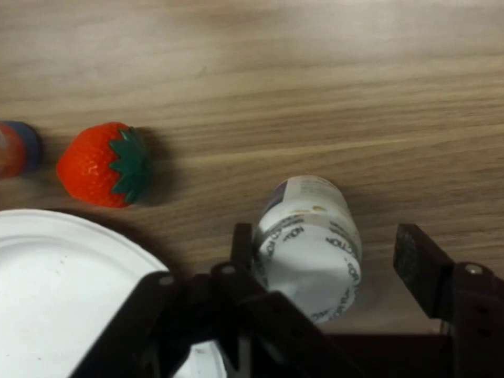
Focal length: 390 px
Does the width of the red strawberry exceed 2 cm? -> Yes.
